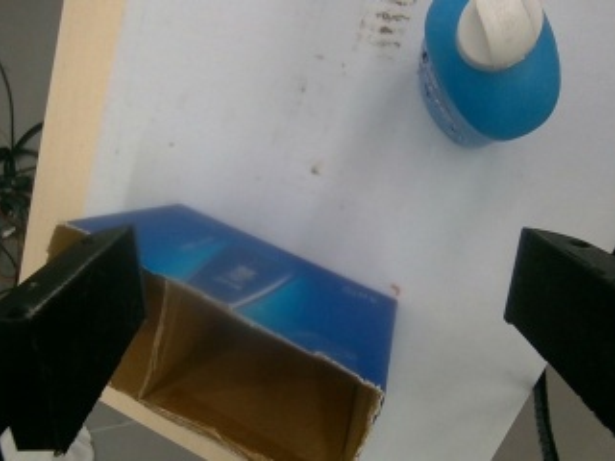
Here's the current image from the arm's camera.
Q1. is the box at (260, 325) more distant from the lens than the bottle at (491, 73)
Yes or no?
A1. yes

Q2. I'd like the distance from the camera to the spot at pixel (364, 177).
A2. 38.9 cm

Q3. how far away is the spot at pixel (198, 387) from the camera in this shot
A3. 32.4 cm

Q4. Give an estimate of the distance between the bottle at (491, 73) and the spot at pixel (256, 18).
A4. 26.5 cm

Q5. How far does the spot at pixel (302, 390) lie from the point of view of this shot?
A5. 36.7 cm

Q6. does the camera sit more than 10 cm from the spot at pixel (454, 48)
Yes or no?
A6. yes

